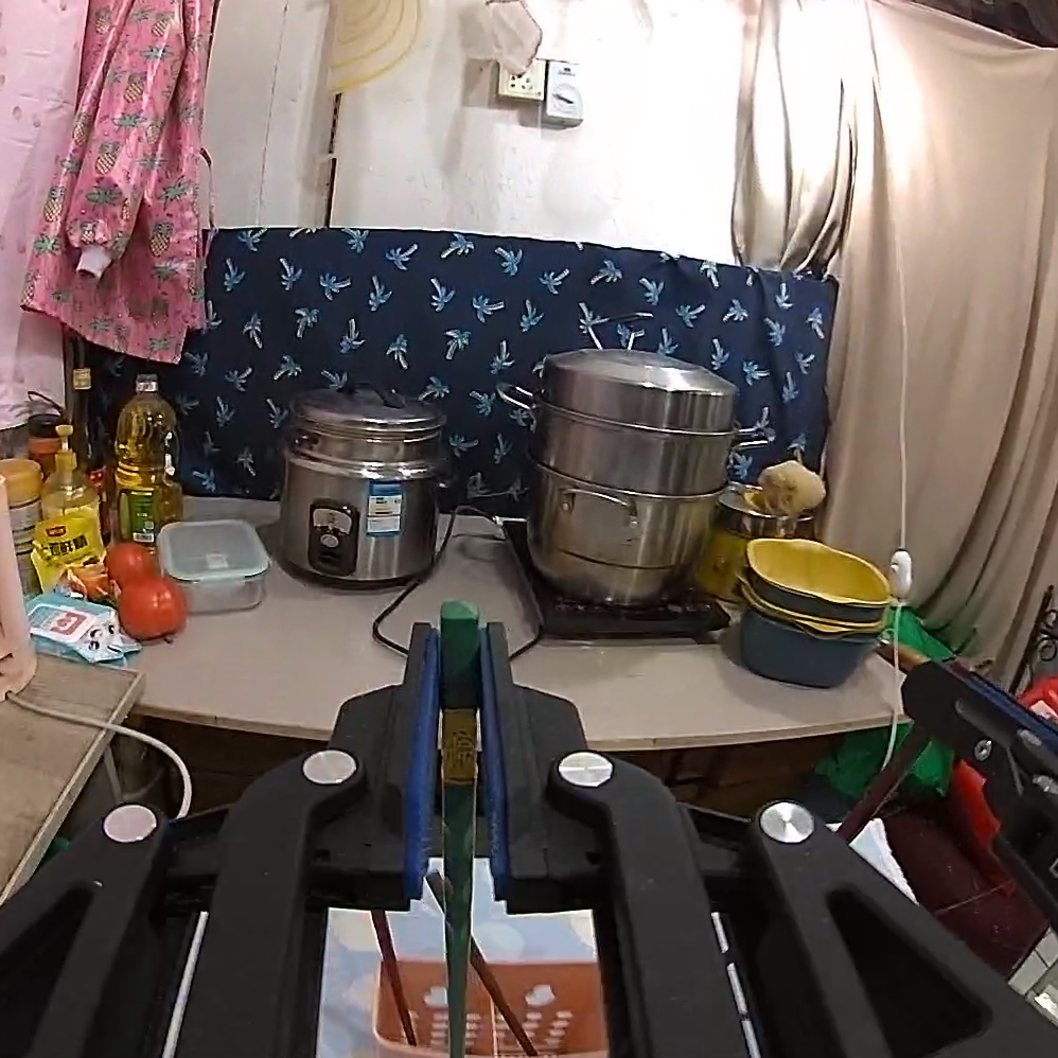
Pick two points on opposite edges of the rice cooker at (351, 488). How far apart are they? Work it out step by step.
True size ≈ 22.3 cm
Edges: (282, 485), (437, 493)
Apparent size = √((437 - 282)² + (493 - 485)²) = 155 px
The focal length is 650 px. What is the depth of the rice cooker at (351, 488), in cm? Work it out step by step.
Distance = focal length × true size / apparent size = 650 × 22.3 / 155 = 93.5 cm
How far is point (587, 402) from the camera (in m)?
0.812
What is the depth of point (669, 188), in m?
1.175
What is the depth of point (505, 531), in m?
1.162
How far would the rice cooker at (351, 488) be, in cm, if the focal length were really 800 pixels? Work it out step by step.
Distance = focal length × true size / apparent size = 800 × 22.3 / 155 = 115.1 cm
